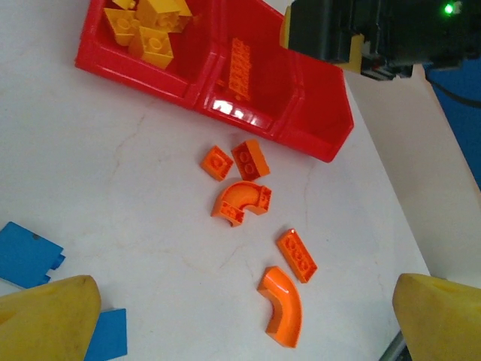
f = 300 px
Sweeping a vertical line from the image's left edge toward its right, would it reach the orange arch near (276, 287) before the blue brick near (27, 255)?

No

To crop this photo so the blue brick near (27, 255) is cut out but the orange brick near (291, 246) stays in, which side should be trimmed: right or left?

Left

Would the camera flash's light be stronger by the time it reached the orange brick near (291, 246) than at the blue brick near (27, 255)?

No

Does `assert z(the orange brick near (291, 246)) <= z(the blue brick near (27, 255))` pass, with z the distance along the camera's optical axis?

No

